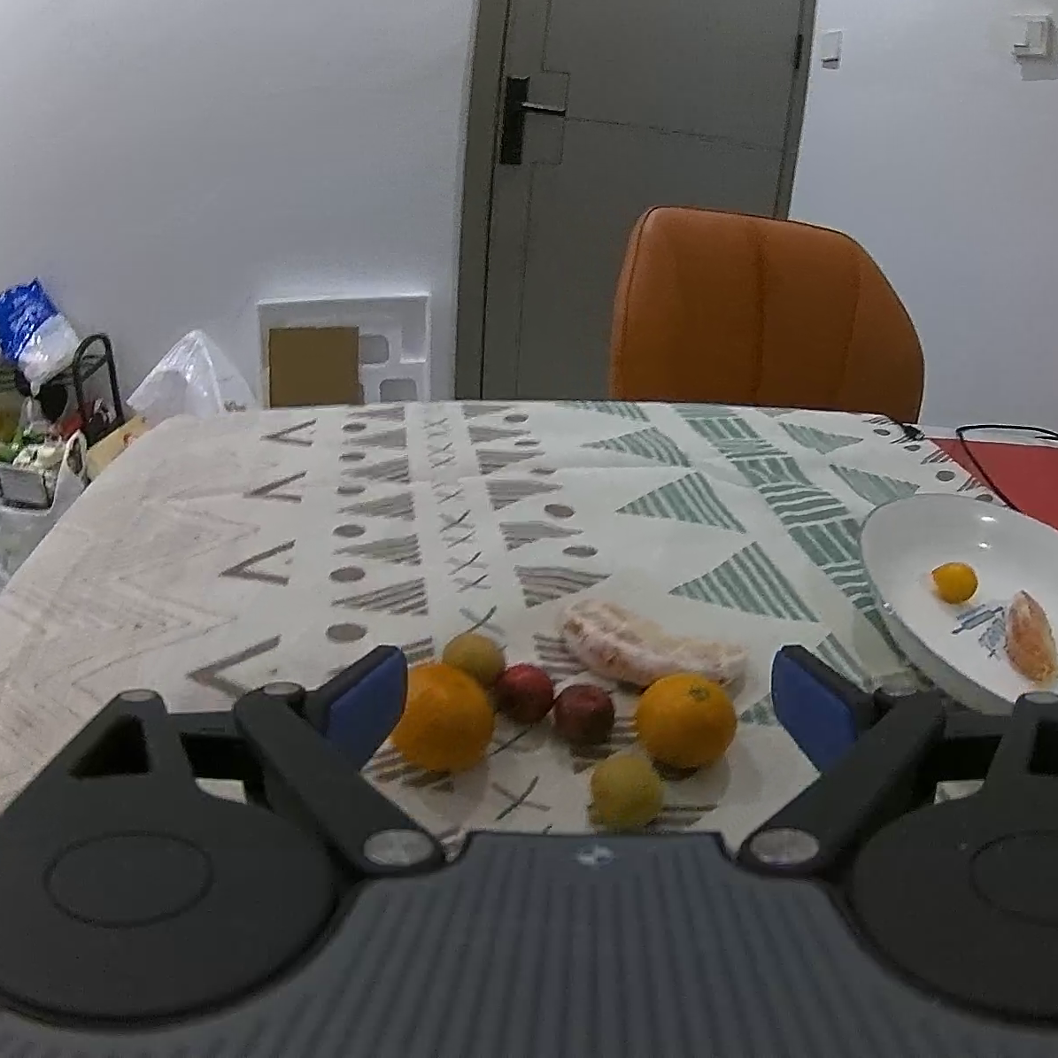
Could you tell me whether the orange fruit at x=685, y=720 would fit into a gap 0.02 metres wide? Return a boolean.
False
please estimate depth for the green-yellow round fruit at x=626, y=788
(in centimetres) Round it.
21 centimetres.
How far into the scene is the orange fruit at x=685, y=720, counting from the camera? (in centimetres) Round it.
23 centimetres.
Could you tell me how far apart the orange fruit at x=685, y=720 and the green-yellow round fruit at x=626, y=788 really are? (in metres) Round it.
0.04 metres.
